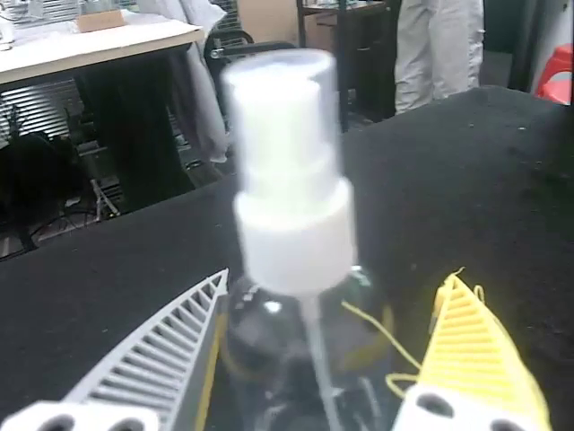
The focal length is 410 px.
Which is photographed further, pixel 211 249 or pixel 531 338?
pixel 211 249

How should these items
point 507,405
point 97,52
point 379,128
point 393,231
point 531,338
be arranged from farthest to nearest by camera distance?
point 97,52
point 379,128
point 393,231
point 531,338
point 507,405

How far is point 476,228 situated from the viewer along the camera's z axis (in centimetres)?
25.0

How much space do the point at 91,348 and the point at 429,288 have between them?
0.586 feet

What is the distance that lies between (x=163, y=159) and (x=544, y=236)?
1.147 meters

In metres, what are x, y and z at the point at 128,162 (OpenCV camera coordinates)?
(-0.442, -0.143, 1.220)

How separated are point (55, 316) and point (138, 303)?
0.049m

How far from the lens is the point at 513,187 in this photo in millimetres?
281

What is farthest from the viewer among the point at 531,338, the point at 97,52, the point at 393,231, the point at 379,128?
the point at 97,52

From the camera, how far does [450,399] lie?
2.88 inches

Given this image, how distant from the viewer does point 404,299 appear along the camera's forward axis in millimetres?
211

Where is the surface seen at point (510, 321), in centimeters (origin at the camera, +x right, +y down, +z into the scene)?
(10.9, 5.1, 19.0)

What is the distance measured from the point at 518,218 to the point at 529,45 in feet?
5.576

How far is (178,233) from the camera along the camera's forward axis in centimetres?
29.0

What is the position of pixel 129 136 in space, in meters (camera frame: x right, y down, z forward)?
(-0.423, -0.215, 1.176)

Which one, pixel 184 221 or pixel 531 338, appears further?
pixel 184 221

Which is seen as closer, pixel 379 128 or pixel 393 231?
pixel 393 231

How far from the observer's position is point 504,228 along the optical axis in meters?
0.246

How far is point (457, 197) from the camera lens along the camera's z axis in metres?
0.280

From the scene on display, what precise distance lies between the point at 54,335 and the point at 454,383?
0.212 meters

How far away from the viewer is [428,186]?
29.7cm

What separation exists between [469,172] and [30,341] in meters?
0.305

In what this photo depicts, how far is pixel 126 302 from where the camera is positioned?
0.238m
